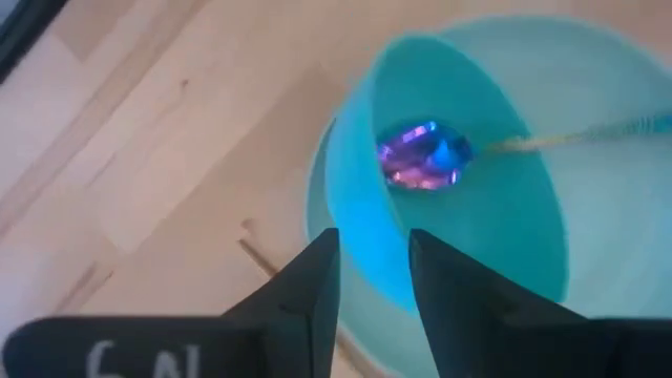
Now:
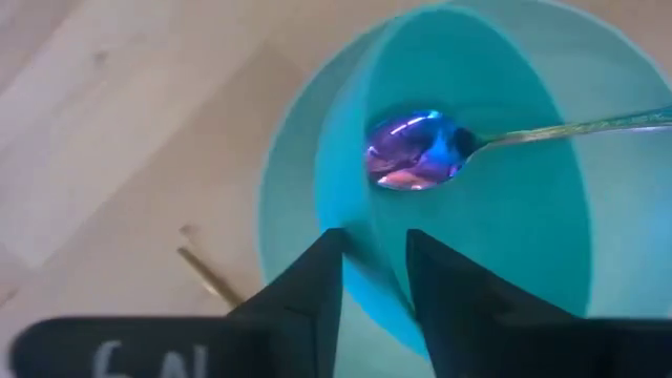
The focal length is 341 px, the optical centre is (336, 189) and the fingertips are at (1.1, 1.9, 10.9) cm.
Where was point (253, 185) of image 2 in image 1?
[302, 184]
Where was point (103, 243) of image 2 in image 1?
[179, 234]
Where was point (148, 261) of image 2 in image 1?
[214, 251]
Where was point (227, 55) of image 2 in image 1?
[282, 76]
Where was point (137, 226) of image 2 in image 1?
[206, 220]
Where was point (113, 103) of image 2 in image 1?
[192, 119]
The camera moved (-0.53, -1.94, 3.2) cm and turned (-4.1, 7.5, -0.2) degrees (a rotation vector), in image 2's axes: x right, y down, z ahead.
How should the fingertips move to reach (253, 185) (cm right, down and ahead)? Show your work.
Match in image 1: (302, 184)
Lens distortion: small
Corrected for the turn = (302, 184) rotated by (4.1, -7.5, 0.2) degrees = (256, 159)
Shift in y = 159 - 185 = -26 px
Pixels from centre = 159 - 189 = -30 px
Depth = (focal length * move down - pixels from centre * move ahead) / shift = (341 * (-1.94) - (-30) * 3.2) / (-26) = (-661.54 - (-96)) / (-26) = -565.54 / (-26) = 21.8 cm
Right of the camera = (x - centre x) * depth / focal length = (253 - 336) * 21.8 / 341 = -5.3 cm
Down from the camera = (y - centre y) * depth / focal length = (185 - 189) * 21.8 / 341 = -0.3 cm
From the fingertips = (right, down, depth) - fingertips = (-5.3, -0.3, 21.8) - (1.1, 1.9, 10.9) = (-6.4, -2.2, 10.9) cm
Would closing now pinch that exact spot? no
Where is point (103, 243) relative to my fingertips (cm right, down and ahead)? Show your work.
Match in image 1: (179, 234)
Lens distortion: small
Corrected for the turn = (179, 234) rotated by (4.1, -7.5, 0.2) degrees = (122, 211)
Shift in y = 211 - 243 = -32 px
Pixels from centre = 211 - 189 = 22 px
Depth = (focal length * move down - pixels from centre * move ahead) / shift = (341 * (-1.94) - 22 * 3.2) / (-32) = (-661.54 - 70.4) / (-32) = -731.94 / (-32) = 22.9 cm
Right of the camera ≈ -15.8 cm
Down from the camera ≈ 3.6 cm
From the fingertips = (right, down, depth) - fingertips = (-15.8, 3.6, 22.9) - (1.1, 1.9, 10.9) = (-16.9, 1.7, 12.0) cm
Would closing now pinch that exact spot? no
